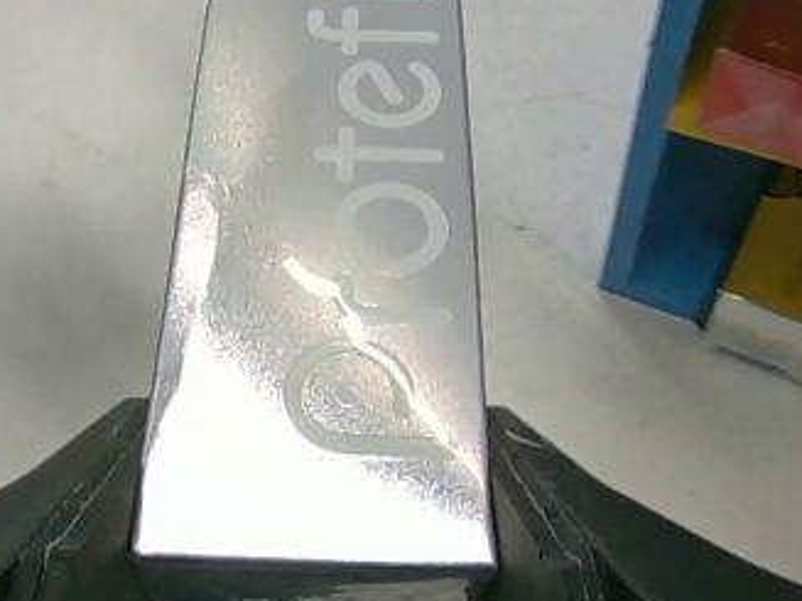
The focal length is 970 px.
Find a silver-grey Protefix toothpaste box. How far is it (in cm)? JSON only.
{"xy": [312, 467], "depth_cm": 11.8}
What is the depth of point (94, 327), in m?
0.508
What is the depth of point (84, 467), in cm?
11.1
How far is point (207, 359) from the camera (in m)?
0.127
